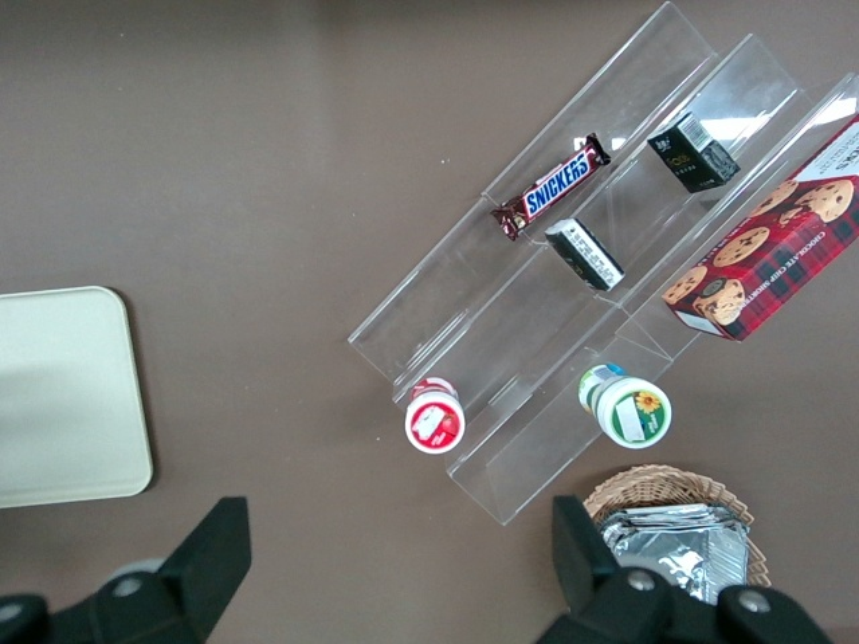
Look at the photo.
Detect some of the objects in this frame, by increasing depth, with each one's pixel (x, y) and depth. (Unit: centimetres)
- white green-labeled container: [634, 412], 37.8 cm
- white red-lidded container: [435, 421], 43.0 cm
- chocolate candy bar: [571, 239], 44.8 cm
- small black box: [698, 160], 45.9 cm
- chocolate candy bar: [518, 212], 52.3 cm
- clear acrylic tray: [516, 332], 61.8 cm
- round wicker basket: [642, 486], 62.8 cm

